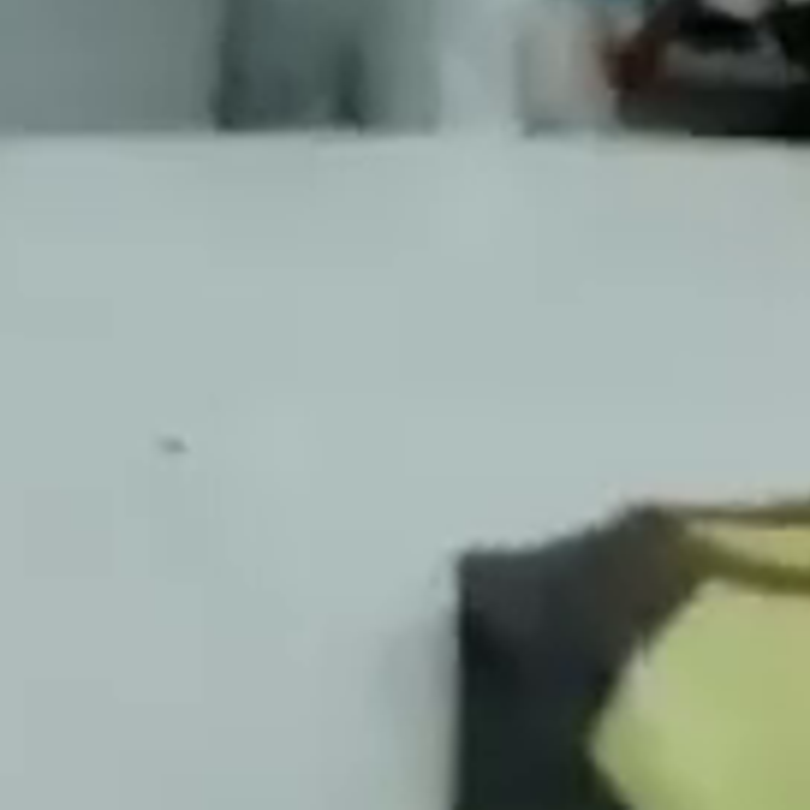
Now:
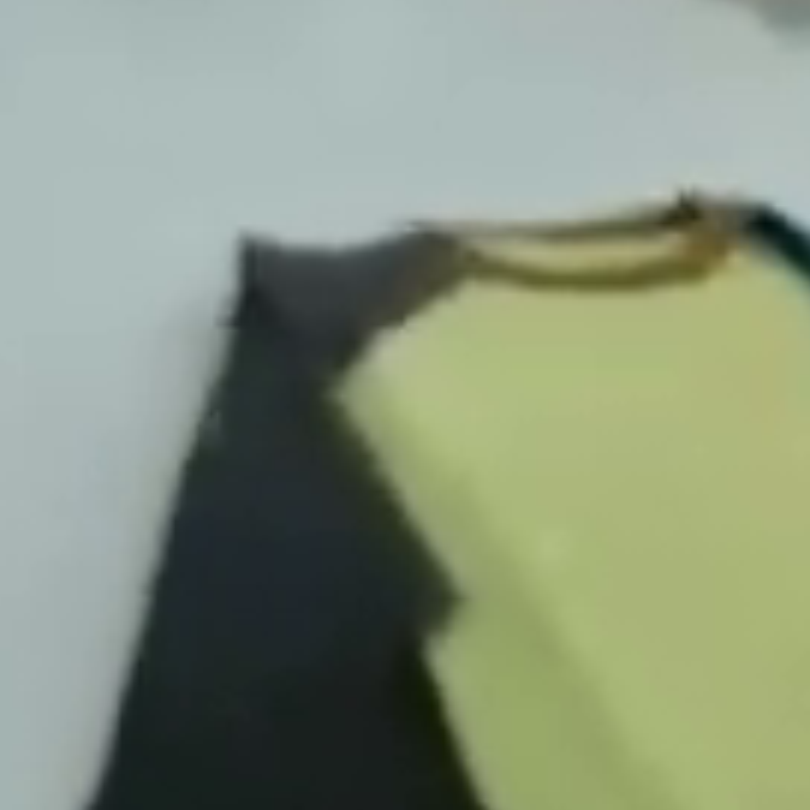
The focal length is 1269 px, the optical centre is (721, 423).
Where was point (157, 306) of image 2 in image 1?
[331, 606]
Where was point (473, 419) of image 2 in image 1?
[747, 780]
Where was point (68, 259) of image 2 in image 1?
[213, 532]
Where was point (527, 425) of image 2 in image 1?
out of view
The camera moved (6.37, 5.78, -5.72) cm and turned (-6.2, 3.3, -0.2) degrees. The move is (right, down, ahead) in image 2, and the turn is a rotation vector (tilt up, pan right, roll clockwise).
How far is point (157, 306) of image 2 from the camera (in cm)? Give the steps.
Same point in image 1: (331, 606)
Lens distortion: too large to triangulate
Estimated depth ≈ 42.9 cm
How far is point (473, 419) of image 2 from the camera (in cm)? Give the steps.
Same point in image 1: (747, 780)
Lens distortion: too large to triangulate
Estimated depth ≈ 38.3 cm
